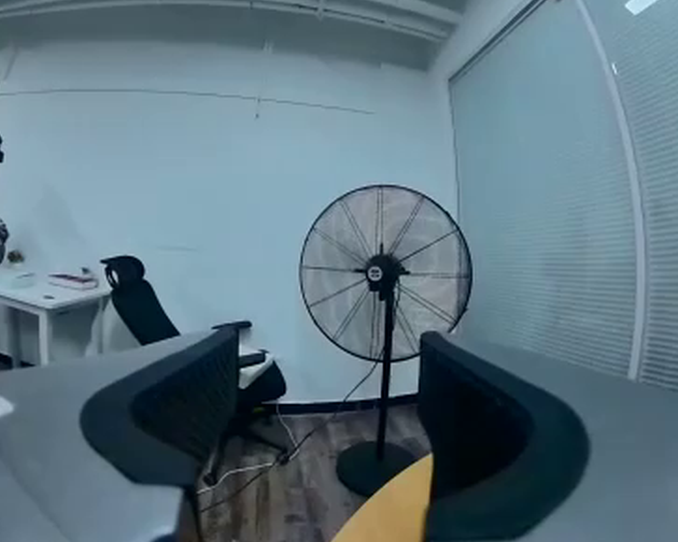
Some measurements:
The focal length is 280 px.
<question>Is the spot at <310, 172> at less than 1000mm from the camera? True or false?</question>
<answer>false</answer>
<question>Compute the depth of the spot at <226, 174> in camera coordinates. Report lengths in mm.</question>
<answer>roughly 1601mm</answer>
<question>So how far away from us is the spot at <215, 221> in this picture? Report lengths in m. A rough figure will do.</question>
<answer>roughly 1.61m</answer>
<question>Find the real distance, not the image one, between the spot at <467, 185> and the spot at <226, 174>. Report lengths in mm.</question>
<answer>roughly 1474mm</answer>
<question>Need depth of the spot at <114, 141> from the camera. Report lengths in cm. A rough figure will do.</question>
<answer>roughly 141cm</answer>
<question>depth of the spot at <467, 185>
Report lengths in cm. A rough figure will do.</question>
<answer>roughly 154cm</answer>
